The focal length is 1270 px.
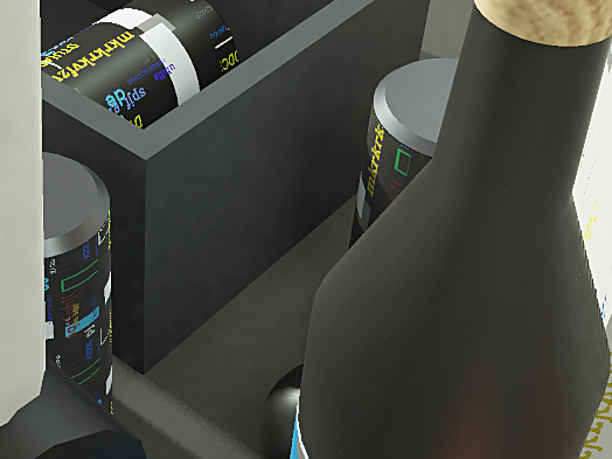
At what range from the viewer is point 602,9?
0.240 meters

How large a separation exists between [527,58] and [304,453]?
0.443 ft

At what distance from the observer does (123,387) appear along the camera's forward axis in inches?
21.09

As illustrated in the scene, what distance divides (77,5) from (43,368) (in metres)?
0.455

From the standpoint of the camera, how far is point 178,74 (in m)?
0.608

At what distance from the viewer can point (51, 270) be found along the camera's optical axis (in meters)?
0.410

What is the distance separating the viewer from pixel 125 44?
597 millimetres

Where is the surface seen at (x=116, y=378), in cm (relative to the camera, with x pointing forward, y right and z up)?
(53.9, -8.0, -6.3)

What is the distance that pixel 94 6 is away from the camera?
0.735 meters

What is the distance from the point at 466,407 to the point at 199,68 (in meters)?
0.360

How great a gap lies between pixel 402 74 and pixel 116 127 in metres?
0.118

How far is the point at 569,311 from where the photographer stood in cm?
29.0

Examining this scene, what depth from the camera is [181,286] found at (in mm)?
531

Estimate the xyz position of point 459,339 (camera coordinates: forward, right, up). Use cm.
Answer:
(28.5, 3.4, -2.5)

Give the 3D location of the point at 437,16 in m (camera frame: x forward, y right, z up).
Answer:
(0.766, 0.079, 0.128)

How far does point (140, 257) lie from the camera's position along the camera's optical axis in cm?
49.5
